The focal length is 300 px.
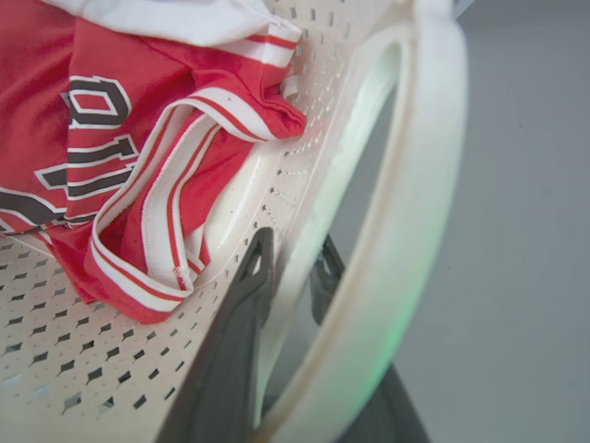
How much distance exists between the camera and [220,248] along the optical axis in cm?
22.9

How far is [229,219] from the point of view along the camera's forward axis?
0.759 ft

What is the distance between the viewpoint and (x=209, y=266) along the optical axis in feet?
0.739

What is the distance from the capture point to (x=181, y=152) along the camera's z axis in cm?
18.3

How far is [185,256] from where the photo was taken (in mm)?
210

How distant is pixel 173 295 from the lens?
19.2cm

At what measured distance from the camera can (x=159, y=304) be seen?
0.186m

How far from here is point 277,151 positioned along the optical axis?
0.217m
